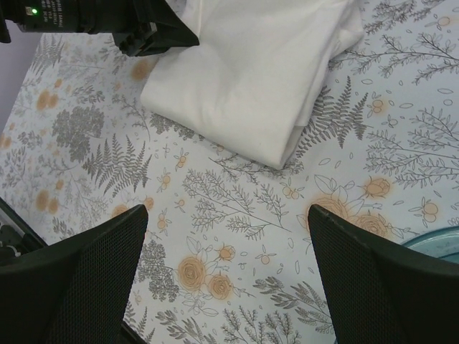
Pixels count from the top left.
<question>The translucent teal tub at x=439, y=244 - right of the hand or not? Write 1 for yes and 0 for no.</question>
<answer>1</answer>
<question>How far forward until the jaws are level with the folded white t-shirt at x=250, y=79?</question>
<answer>19.0 cm</answer>
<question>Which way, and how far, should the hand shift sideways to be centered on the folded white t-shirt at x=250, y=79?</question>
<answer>2.3 cm right</answer>
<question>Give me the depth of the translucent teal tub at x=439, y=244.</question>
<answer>16.8 cm</answer>
